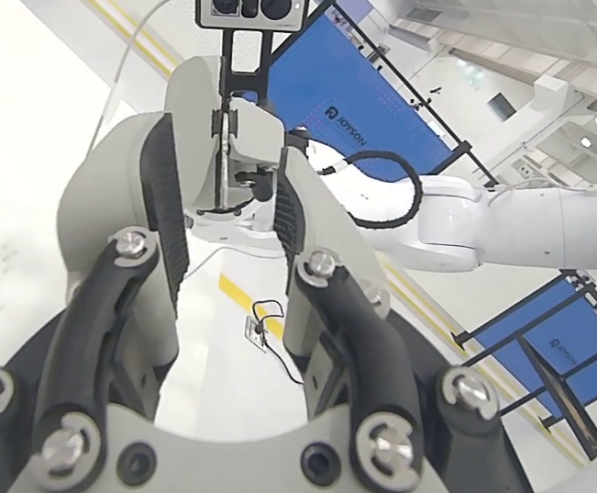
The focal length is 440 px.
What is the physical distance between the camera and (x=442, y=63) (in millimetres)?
5670

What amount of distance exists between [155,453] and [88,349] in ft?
0.064

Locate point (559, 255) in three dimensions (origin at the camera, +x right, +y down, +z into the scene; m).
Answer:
(0.252, 0.007, 0.462)

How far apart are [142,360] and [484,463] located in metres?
0.061

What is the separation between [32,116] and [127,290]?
0.499 meters

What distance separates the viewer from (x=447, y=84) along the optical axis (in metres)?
5.790

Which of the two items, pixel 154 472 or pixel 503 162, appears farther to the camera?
pixel 503 162

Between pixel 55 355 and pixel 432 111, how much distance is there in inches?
128.33

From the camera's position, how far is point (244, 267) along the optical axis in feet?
7.165

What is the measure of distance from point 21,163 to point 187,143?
0.353m

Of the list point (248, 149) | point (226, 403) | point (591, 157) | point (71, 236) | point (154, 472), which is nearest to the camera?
point (154, 472)

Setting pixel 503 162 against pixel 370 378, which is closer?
pixel 370 378

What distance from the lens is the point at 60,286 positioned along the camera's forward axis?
0.379 meters

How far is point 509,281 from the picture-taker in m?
3.952

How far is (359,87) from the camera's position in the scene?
2.943 m

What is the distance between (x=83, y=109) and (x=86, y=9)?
2.516 m

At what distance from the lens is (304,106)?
3.037 m

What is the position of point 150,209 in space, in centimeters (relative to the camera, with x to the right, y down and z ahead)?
(-3.3, -0.8, 9.5)

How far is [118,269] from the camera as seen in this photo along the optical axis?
8.2cm

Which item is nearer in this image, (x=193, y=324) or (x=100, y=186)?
(x=100, y=186)

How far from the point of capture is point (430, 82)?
575.3 cm

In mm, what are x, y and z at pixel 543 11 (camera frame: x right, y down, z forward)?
(3234, -3033, 5593)

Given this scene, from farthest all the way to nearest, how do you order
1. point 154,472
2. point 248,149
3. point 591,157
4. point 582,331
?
1. point 591,157
2. point 582,331
3. point 248,149
4. point 154,472
